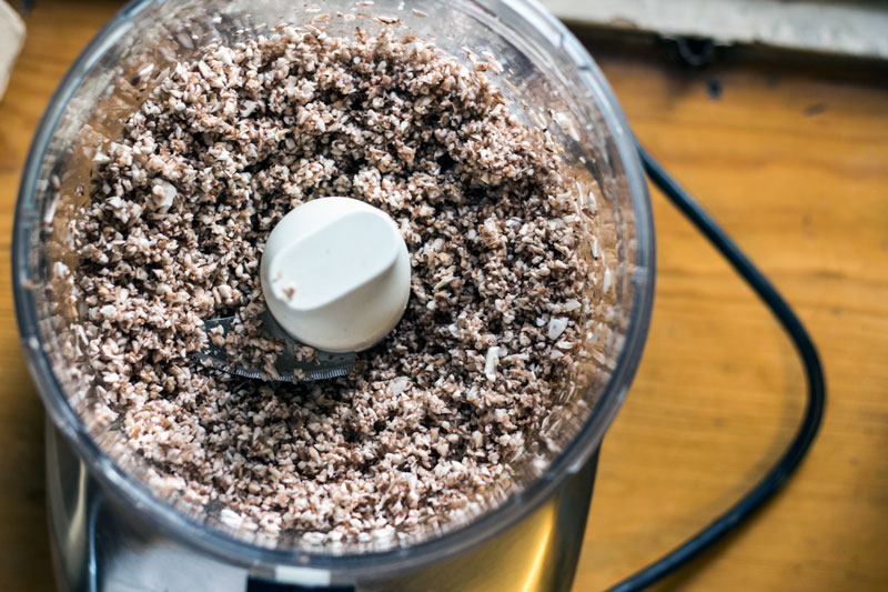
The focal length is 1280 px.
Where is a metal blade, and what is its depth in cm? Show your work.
Location: (283, 360)
Endpoints: (193, 353), (353, 369)
Span in pixels = sqrt((353 - 193)^2 + (369 - 353)^2) = 161 px
Real span ≈ 5.9 cm
Depth = focal length * real span / span in pixels = 1280 * 5.9 / 161 = 46.9 cm
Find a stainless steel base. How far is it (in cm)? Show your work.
Location: (175, 568)
Endpoints: (51, 537), (575, 554)
Span in pixels = sqrt((575 - 51)^2 + (554 - 537)^2) = 524 px
Real span ≈ 19.3 cm
Depth = focal length * real span / span in pixels = 1280 * 19.3 / 524 = 47.1 cm
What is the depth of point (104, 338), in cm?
45.0
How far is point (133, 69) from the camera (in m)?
0.452
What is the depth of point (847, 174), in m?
0.593
